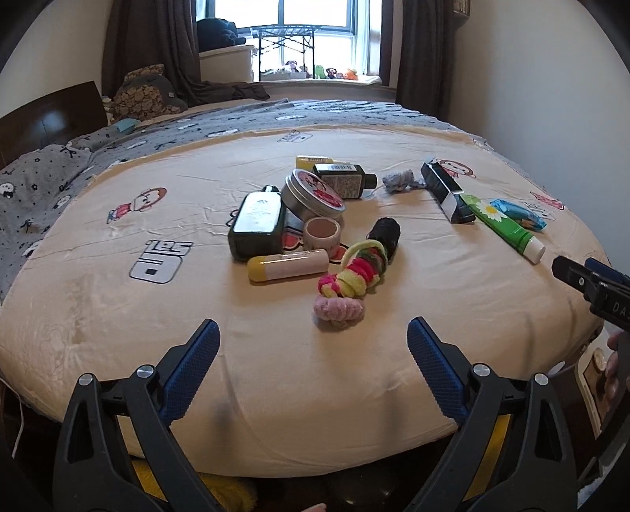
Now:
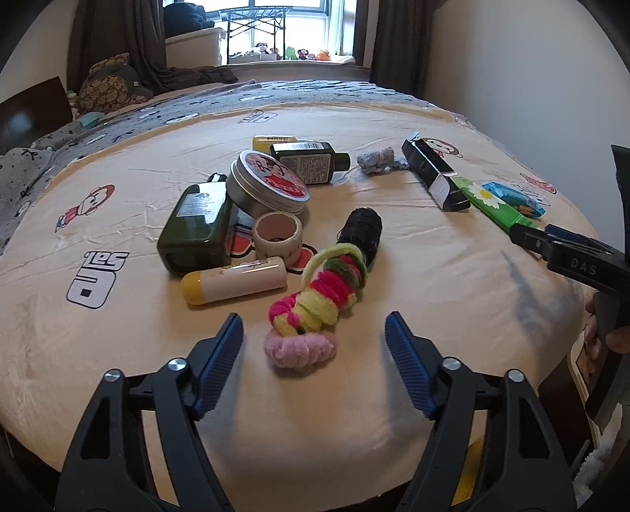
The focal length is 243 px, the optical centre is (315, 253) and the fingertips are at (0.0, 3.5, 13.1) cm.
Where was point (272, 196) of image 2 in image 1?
[318, 205]
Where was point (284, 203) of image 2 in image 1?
[326, 211]
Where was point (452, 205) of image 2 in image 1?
[459, 218]
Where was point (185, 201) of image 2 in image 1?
[248, 204]
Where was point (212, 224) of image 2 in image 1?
[272, 222]
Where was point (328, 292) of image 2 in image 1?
[359, 271]
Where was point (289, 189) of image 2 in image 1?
[331, 201]
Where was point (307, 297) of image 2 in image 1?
[345, 274]
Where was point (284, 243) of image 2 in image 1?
[327, 239]
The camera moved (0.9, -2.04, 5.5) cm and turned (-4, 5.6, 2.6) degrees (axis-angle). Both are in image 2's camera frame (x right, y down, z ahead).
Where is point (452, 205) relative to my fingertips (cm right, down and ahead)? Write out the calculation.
Same point in image 1: (459, 218)
Lens distortion: too large to triangulate
Depth by eye ~ 21.7 cm
Right of the camera ~ 14.0 cm
Down from the camera ~ -4.9 cm
From the fingertips = (right, down, depth) - fingertips = (14.0, -4.9, 21.7) - (0.0, 3.5, 13.1) = (14.0, -8.4, 8.6) cm
Between the fingers? no
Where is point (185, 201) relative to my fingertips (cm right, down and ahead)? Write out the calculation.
Same point in image 1: (248, 204)
Lens distortion: too large to triangulate
Depth by eye ~ 16.4 cm
Right of the camera ~ -10.0 cm
Down from the camera ~ -4.0 cm
From the fingertips = (right, down, depth) - fingertips = (-10.0, -4.0, 16.4) - (0.0, 3.5, 13.1) = (-10.0, -7.5, 3.3) cm
Between the fingers? no
